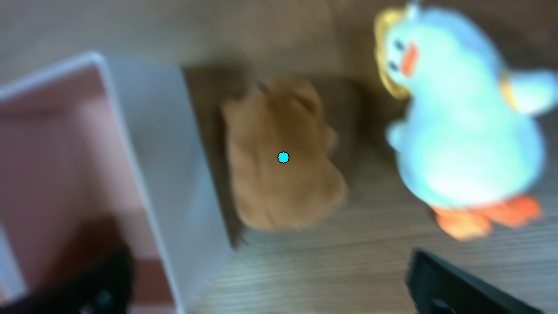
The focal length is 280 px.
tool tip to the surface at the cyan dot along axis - 3.3 inches
